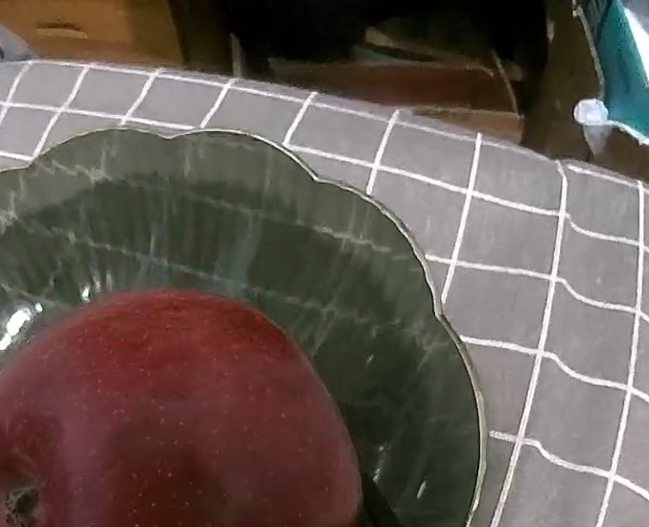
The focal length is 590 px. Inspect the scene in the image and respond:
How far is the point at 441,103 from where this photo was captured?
2.091 ft

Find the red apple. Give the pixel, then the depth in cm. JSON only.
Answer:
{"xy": [160, 496], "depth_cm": 7.4}

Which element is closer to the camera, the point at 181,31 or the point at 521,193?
the point at 521,193

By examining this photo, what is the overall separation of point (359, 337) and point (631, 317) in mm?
114

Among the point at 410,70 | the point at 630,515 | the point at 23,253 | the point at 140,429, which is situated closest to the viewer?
the point at 140,429

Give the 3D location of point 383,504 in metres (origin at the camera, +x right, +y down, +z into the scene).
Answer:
(0.013, 0.043, 0.102)

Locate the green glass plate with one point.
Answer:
(430, 324)

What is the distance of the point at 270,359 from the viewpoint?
0.092 m

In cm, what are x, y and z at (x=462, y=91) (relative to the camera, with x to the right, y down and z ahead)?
(16.3, -19.2, 63.9)

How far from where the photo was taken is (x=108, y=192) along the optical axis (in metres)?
0.217

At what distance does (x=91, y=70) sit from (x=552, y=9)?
0.455 m

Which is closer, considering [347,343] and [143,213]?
[347,343]

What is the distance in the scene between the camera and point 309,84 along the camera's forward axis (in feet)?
2.205

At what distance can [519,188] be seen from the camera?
239mm

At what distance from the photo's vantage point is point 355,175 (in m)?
0.247

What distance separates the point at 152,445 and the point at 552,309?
0.563 ft

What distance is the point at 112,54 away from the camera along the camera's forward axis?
0.742 m

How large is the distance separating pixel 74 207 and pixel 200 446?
0.168m

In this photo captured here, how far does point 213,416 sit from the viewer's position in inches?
3.16
